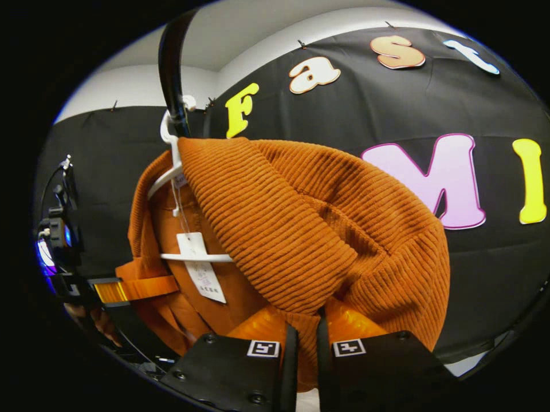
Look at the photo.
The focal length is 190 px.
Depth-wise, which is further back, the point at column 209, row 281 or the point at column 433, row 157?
The point at column 433, row 157 is further away.
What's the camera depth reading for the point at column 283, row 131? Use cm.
Estimated at 64.1 centimetres.
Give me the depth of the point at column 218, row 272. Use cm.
Maybe 14.8 centimetres.
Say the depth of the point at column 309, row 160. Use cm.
Depth: 9.8 centimetres.
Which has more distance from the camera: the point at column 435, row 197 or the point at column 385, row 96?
The point at column 385, row 96 is the farther one.
